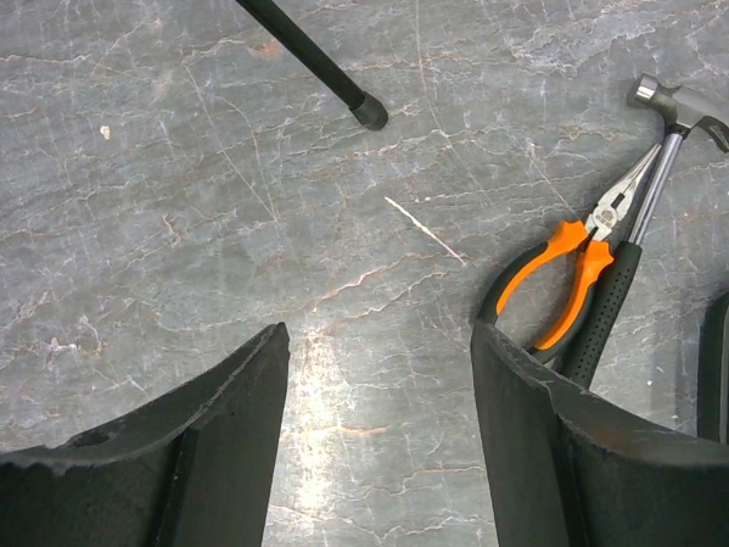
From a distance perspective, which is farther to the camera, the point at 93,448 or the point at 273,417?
the point at 273,417

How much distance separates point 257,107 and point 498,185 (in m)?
0.171

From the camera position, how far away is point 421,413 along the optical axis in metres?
0.336

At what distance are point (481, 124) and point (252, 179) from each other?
157 mm

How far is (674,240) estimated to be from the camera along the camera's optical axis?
33.2 cm

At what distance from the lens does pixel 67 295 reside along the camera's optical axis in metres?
0.363

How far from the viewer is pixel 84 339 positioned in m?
0.359

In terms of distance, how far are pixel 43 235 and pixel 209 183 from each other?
12.1cm

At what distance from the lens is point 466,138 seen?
1.142 feet

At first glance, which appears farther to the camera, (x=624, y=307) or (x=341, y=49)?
(x=341, y=49)

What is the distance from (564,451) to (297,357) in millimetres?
283

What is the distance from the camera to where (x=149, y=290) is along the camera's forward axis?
1.175 ft

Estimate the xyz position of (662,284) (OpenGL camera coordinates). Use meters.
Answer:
(0.192, -0.007, -0.330)

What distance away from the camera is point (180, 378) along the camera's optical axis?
35.2 centimetres

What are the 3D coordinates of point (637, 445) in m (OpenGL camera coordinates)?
(0.036, -0.023, -0.067)

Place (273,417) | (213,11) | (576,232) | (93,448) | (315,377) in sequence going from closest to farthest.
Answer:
(93,448), (273,417), (576,232), (315,377), (213,11)

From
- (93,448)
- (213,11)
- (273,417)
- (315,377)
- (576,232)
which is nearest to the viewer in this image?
(93,448)

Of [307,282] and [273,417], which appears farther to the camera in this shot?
[307,282]

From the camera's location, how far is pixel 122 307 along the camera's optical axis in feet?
1.177

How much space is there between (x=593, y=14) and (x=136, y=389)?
39.6 cm

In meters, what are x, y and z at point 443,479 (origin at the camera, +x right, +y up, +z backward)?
(0.050, -0.131, -0.332)

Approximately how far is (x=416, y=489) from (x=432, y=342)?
0.305 ft

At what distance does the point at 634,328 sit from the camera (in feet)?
1.080
